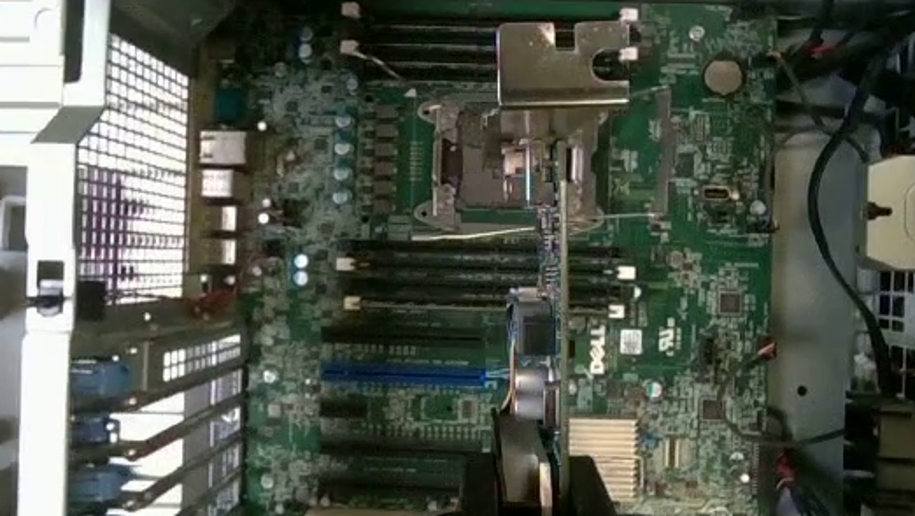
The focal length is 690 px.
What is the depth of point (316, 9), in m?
0.38
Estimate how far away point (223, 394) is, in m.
0.35
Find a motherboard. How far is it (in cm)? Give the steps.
Pixel: (391, 239)
Opposite edges: (245, 275), (770, 269)
Size in pixels = sqrt((770 - 245)^2 + (275 - 269)^2) = 525 px
Actual size ≈ 28.5 cm
Depth = focal length * actual size / size in pixels = 690 * 28.5 / 525 = 37.5 cm
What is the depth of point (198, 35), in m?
0.33
